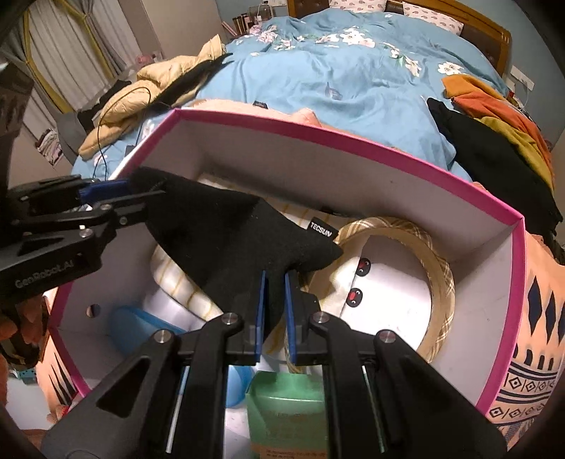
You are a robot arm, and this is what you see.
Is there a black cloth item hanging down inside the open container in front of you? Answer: Yes, there is.
Answer this for the image: pixel x=220, y=299 closer to the camera than the spot @ x=286, y=406? Reply YES or NO. Answer: NO.
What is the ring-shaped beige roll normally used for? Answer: It looks like a roll of tape, which is normally used for sticking or sealing things.
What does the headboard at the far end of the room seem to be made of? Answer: Brown wood
The spot @ x=226, y=240: less than 0.3 metres from camera? Reply YES or NO. Answer: YES.
